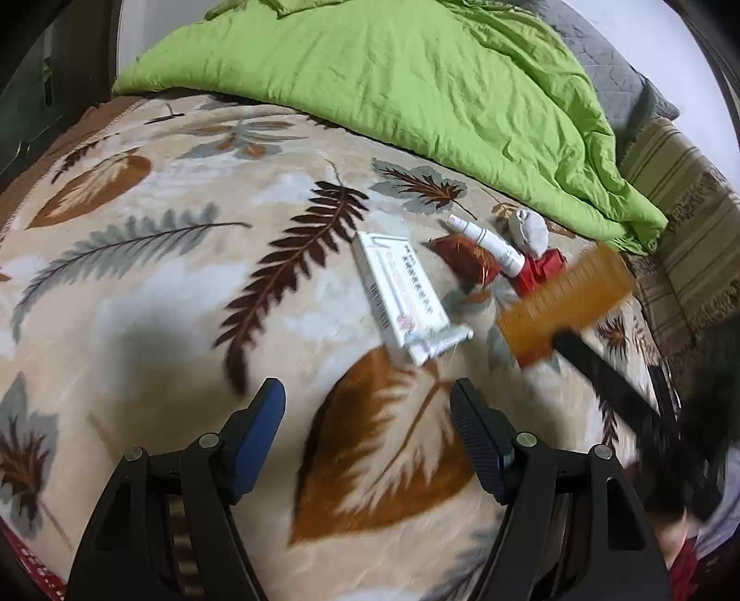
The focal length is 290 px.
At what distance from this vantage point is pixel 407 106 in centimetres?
35.2

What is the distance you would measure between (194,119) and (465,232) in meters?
0.394

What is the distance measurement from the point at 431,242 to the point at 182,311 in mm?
231

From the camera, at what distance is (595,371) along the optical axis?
4.95 inches

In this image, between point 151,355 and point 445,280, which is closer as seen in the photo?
point 151,355

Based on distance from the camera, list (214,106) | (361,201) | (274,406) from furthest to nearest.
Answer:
(214,106) > (361,201) > (274,406)

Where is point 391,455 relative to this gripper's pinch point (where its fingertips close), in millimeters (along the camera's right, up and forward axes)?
(14, -54, 25)

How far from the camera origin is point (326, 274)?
21.4cm

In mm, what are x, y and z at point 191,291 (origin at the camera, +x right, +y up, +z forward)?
(-119, 11, 164)

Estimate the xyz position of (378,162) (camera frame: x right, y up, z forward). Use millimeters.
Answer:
(14, 196, 349)

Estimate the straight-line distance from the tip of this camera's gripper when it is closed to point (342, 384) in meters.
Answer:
0.046

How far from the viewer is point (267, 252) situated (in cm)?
20.0

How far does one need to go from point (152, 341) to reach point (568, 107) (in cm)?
85.1

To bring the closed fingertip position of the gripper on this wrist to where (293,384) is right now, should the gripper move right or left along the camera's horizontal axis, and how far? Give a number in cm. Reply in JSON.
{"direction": "left", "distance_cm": 4.4}

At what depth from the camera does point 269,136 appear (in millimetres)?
304

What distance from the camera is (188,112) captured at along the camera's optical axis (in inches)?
11.39

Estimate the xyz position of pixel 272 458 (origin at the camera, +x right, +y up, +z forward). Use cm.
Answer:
(-5.2, -8.1, 13.1)

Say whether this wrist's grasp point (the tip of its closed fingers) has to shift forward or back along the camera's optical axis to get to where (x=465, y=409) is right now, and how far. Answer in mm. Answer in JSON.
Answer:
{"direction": "back", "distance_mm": 33}

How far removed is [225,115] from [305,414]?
1.302ft

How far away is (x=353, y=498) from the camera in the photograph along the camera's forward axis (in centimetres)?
13.4

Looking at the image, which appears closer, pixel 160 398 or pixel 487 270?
pixel 160 398

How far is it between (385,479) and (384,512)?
0.069 feet

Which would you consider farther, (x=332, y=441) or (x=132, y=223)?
(x=132, y=223)

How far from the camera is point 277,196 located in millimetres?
223

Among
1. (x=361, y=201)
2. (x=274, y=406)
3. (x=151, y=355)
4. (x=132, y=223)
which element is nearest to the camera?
(x=274, y=406)

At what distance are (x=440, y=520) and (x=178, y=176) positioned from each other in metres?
0.366

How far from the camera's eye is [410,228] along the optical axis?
0.934ft
